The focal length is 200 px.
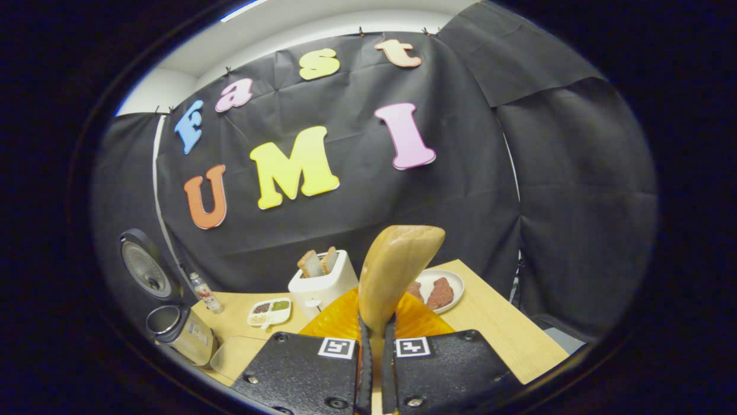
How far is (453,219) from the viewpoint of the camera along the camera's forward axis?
0.714 metres

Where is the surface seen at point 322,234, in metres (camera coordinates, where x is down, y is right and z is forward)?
(0.112, -0.173, 0.693)

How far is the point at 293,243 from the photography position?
0.694 metres

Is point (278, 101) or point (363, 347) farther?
point (278, 101)

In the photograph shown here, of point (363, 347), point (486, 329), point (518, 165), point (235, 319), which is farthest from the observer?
point (518, 165)

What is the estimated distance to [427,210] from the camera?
709 mm

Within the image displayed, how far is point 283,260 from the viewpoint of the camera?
2.294 feet

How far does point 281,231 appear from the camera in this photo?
2.297ft

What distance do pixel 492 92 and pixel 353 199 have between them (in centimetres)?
85.7

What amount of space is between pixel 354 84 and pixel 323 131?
298 millimetres

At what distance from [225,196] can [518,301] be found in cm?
168.9

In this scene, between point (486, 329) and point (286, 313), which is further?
point (286, 313)

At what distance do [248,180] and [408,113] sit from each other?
733mm

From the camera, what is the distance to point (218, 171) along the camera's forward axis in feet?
2.215

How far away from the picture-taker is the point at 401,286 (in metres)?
0.078

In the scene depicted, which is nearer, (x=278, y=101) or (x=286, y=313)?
(x=286, y=313)

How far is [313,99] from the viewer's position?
2.249 ft

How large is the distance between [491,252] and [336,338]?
896 millimetres

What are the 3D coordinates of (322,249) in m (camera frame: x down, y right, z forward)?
(0.180, -0.176, 0.696)

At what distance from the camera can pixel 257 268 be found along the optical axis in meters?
0.698

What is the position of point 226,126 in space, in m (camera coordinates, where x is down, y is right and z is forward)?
(-0.452, -0.694, 0.661)

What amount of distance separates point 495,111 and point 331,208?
0.892 meters

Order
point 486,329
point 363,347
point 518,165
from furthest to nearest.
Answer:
point 518,165
point 486,329
point 363,347
